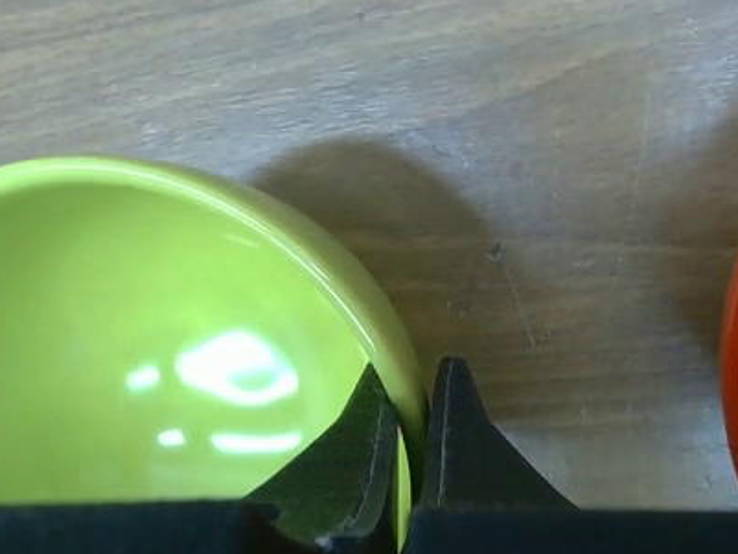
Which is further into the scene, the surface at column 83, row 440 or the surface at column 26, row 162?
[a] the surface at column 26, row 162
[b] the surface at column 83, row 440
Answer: [b] the surface at column 83, row 440
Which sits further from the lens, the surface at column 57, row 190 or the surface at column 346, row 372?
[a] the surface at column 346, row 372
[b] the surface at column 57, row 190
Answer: [a] the surface at column 346, row 372
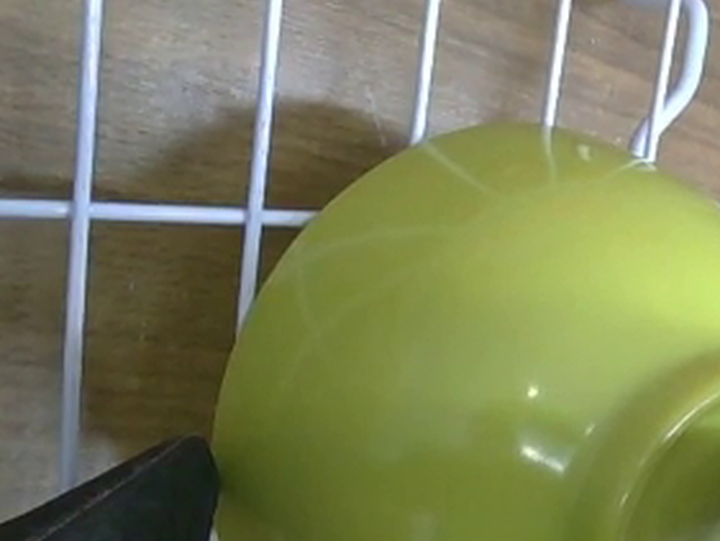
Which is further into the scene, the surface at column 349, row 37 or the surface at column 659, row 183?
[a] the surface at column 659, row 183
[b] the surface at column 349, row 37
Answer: [b] the surface at column 349, row 37
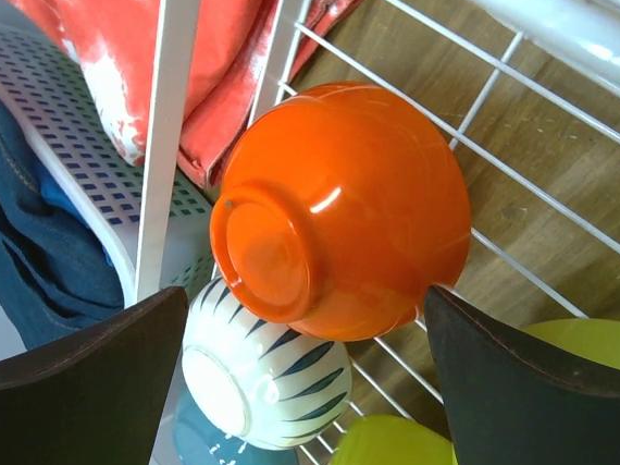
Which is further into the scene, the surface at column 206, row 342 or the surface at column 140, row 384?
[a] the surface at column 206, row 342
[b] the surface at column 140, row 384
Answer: [a] the surface at column 206, row 342
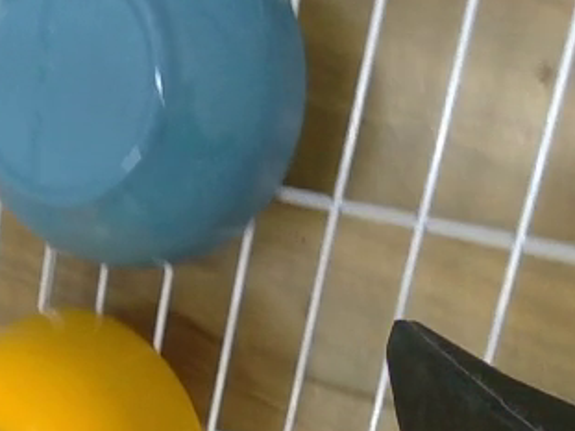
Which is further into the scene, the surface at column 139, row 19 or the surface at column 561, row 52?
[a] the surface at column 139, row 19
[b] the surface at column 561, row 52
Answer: [b] the surface at column 561, row 52
